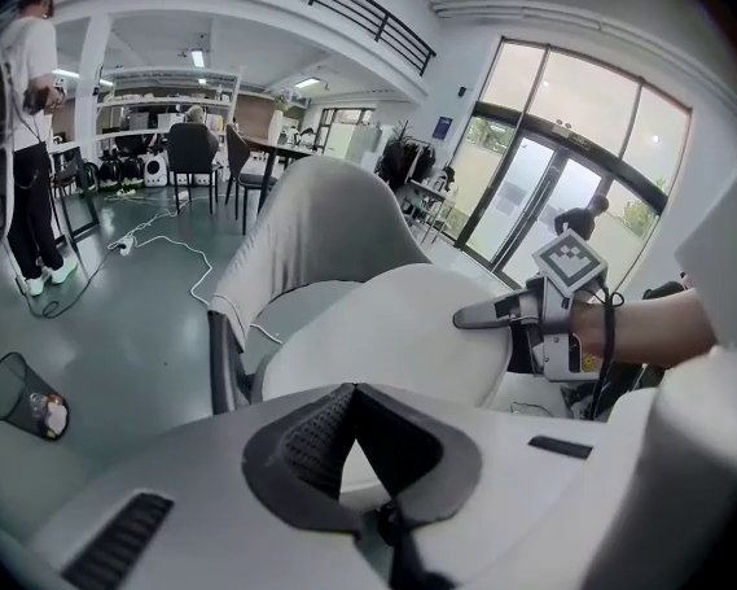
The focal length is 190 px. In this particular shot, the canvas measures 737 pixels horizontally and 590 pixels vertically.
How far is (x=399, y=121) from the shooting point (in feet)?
10.841

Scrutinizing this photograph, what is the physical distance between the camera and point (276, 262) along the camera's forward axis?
1.018 feet

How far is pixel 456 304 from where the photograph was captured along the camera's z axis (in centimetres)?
26.2

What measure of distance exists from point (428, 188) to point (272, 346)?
9.503ft

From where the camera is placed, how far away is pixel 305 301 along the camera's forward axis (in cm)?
110.1

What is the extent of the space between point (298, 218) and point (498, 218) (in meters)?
3.684

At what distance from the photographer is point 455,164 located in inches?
124.08

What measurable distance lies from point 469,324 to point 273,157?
125.4 cm

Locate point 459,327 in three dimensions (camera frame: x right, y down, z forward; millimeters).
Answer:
(118, 42, 244)

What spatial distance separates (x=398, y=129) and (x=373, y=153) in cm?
73.6

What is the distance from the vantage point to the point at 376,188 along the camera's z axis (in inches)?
15.71

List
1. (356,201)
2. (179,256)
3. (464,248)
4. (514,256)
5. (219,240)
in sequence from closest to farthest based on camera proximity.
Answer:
(356,201)
(179,256)
(219,240)
(514,256)
(464,248)

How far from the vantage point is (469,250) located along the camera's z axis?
11.036 ft

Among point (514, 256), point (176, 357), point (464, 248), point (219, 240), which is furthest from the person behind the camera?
point (464, 248)

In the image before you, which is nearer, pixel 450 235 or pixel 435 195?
pixel 435 195

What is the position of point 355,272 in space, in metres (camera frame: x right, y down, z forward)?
(-0.031, -0.054, 0.475)

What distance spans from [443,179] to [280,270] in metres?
3.526

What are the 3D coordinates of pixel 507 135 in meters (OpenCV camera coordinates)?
(2.429, -2.685, 2.404)

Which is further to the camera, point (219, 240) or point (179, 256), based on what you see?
point (219, 240)

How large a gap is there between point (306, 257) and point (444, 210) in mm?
3194

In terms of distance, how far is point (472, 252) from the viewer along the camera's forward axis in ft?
10.954

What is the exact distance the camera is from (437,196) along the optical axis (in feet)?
8.474

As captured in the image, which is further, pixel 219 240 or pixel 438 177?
pixel 438 177
